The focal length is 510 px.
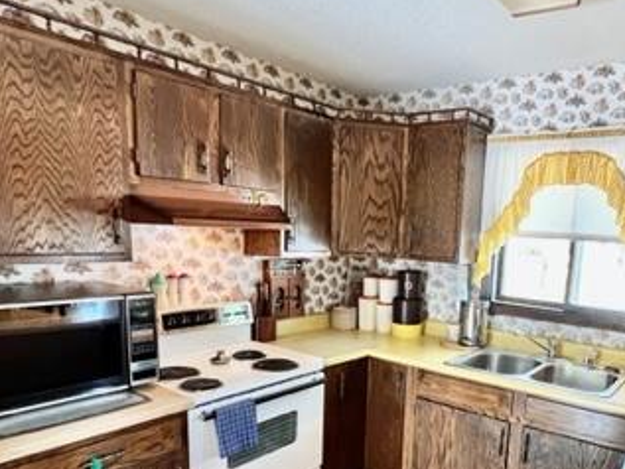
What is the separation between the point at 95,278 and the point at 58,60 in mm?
857

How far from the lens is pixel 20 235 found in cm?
199

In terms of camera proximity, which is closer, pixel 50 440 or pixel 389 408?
pixel 50 440

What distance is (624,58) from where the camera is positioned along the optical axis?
2448 millimetres

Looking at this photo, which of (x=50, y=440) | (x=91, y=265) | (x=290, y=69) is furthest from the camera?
(x=290, y=69)

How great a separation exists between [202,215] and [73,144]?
0.49 metres

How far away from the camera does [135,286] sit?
8.31ft

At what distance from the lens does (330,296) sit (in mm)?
3421

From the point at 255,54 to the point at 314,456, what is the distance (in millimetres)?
2096

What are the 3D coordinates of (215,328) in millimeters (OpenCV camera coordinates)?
(-476, 504, 2733)

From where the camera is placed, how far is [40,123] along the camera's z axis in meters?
2.06

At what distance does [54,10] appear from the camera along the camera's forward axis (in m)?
2.38

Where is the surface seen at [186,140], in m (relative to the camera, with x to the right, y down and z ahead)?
(-0.50, -0.37, 2.41)

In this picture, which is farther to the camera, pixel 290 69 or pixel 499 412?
pixel 290 69

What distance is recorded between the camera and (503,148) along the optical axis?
291 cm

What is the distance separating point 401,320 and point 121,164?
179cm

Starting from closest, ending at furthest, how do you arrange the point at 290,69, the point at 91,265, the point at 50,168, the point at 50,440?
the point at 50,440 → the point at 50,168 → the point at 91,265 → the point at 290,69

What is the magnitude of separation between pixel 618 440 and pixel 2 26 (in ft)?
8.84

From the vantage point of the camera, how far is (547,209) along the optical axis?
2808 millimetres

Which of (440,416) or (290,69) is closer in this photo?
(440,416)

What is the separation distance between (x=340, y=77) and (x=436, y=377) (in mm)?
1842

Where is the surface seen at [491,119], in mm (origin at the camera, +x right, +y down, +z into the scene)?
(1059, -654, 2985)

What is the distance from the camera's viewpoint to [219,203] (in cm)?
249
